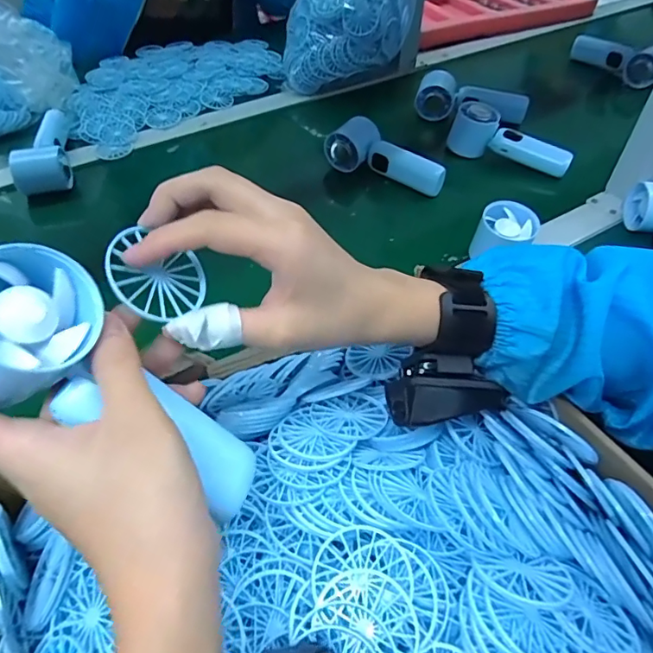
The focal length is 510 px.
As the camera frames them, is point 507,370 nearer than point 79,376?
No

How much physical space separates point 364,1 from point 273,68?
0.720 ft

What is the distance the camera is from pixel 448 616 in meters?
0.274

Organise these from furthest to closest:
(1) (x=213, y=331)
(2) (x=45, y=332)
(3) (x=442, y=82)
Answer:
1. (3) (x=442, y=82)
2. (1) (x=213, y=331)
3. (2) (x=45, y=332)

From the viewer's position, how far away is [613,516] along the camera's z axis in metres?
0.312

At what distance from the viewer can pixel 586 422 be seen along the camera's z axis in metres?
0.331

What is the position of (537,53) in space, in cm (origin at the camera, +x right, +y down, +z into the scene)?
(42.8, -55.5, 100.7)

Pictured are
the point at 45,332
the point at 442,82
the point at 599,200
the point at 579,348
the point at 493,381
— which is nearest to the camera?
the point at 45,332

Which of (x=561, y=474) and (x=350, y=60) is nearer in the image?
(x=561, y=474)

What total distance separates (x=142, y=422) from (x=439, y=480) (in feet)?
0.631

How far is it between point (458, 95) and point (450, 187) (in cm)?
14.5

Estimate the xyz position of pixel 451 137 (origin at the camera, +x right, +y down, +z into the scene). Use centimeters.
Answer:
(16.8, -25.6, 67.7)

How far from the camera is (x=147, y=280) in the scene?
0.242 meters

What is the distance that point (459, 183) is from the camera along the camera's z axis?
2.370ft

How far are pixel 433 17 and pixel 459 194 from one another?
1.574ft

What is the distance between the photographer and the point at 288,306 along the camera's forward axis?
0.249 meters

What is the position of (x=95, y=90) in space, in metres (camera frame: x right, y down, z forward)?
(-0.364, -0.372, 0.764)

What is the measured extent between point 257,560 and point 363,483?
0.072 meters

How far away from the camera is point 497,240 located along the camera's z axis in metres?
0.513

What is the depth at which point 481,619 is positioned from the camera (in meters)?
0.266

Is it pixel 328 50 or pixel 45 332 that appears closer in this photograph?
pixel 45 332

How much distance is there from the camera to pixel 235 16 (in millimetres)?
927

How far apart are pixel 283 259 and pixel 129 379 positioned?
8.6cm
